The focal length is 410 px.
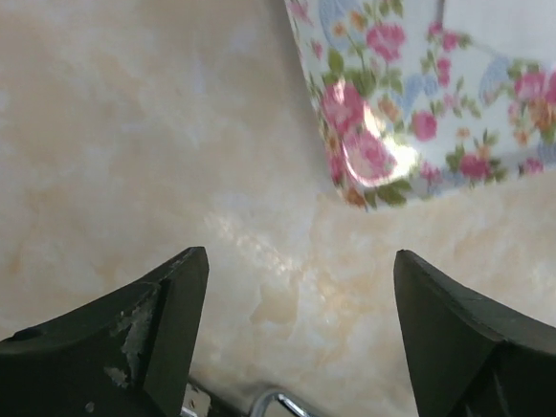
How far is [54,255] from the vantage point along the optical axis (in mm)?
265

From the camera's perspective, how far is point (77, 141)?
0.784 ft

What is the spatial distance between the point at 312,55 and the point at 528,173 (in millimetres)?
139

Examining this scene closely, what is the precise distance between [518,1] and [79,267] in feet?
0.961

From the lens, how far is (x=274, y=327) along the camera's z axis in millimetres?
279

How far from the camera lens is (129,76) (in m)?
0.225

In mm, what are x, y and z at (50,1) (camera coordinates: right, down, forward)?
(-116, -106, 214)

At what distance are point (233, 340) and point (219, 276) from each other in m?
0.050

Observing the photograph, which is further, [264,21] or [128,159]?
[128,159]

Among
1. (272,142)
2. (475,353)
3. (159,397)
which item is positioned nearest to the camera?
(475,353)

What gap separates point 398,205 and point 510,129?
0.075 meters

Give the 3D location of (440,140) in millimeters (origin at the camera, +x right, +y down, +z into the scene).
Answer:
(92, -39, 229)

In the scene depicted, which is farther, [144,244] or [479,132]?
[144,244]

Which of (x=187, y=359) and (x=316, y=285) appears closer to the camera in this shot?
(x=187, y=359)

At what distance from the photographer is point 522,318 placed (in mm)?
81

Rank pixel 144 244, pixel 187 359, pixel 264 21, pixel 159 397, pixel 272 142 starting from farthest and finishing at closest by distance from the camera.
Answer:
pixel 144 244, pixel 272 142, pixel 264 21, pixel 187 359, pixel 159 397

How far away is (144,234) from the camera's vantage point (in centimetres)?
25.8

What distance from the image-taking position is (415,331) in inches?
4.48

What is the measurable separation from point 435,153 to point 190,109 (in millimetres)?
140

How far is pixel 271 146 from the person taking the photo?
9.29 inches

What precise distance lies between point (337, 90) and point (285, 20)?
45 mm

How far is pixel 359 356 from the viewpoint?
28.5 cm

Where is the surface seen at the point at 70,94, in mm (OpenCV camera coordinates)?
(-114, -63, 230)
